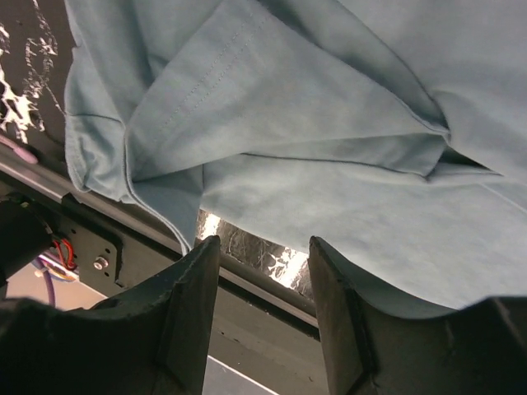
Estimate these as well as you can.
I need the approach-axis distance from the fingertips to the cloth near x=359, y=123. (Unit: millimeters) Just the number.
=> 50
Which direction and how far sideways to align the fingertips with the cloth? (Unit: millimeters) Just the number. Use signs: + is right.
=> 48
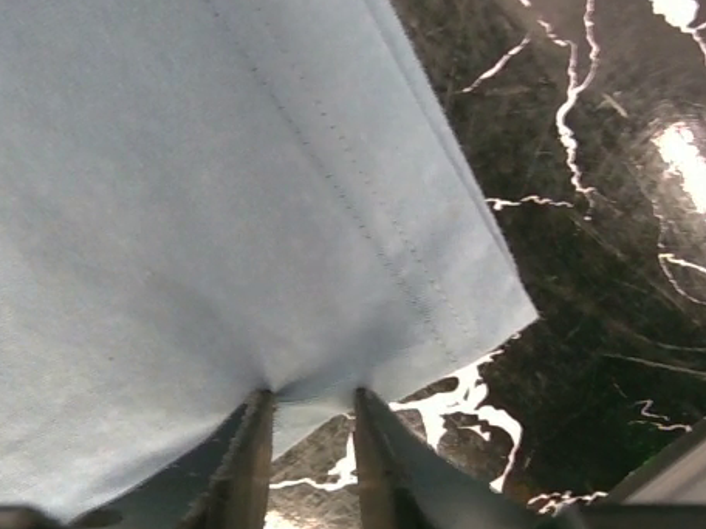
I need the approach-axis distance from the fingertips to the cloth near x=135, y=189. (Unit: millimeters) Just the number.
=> 14
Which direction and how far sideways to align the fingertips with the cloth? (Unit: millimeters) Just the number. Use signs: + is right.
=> -33
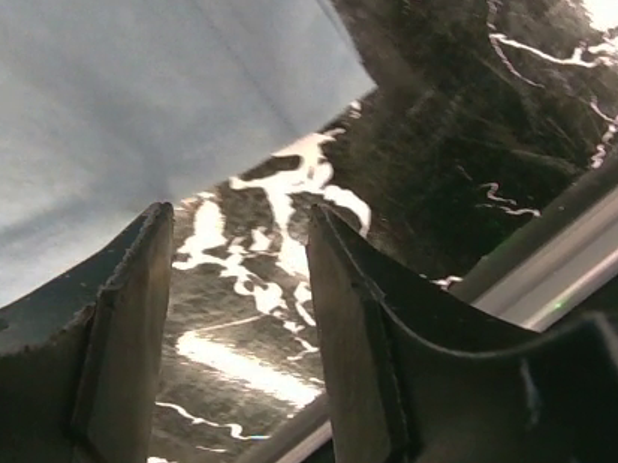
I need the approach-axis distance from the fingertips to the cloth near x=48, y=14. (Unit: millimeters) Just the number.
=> 22
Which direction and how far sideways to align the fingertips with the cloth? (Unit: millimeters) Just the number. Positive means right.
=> -41
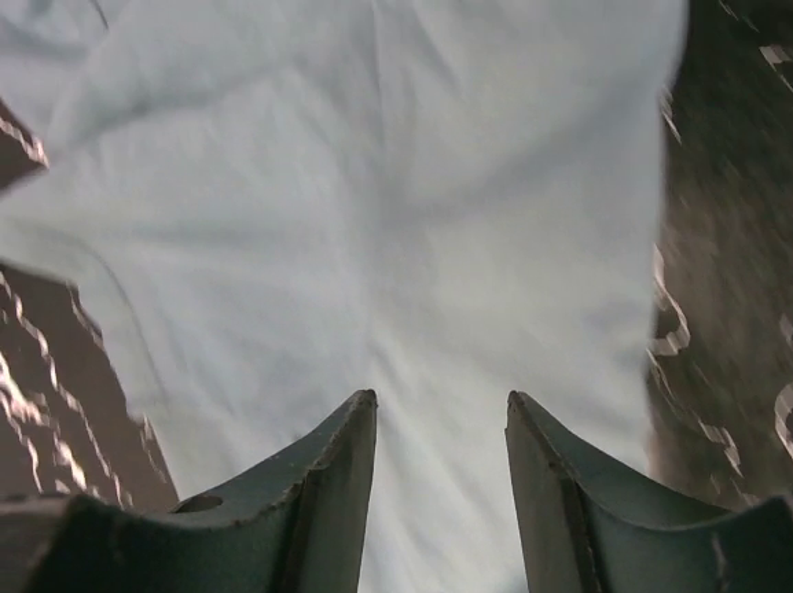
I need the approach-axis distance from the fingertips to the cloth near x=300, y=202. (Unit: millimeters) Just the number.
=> 113
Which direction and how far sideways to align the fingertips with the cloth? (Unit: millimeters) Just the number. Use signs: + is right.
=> -61
